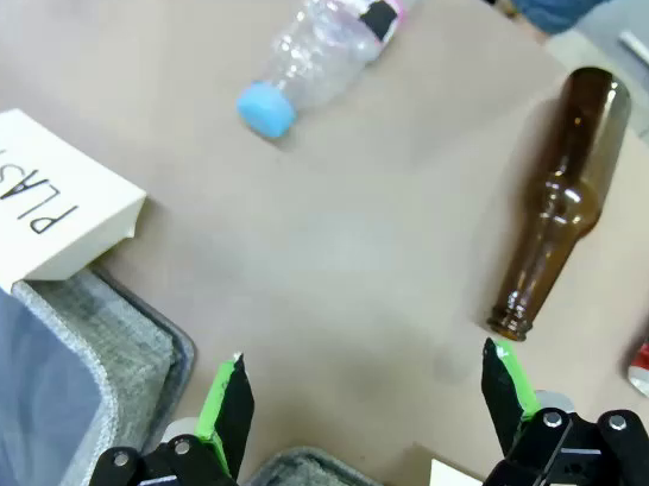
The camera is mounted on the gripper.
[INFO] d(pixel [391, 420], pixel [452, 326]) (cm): 6.6
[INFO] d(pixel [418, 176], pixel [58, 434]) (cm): 28.4
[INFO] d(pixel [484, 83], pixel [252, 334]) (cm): 22.7
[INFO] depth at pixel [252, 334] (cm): 23.8
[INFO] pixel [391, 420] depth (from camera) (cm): 23.5
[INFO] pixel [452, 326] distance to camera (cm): 24.4
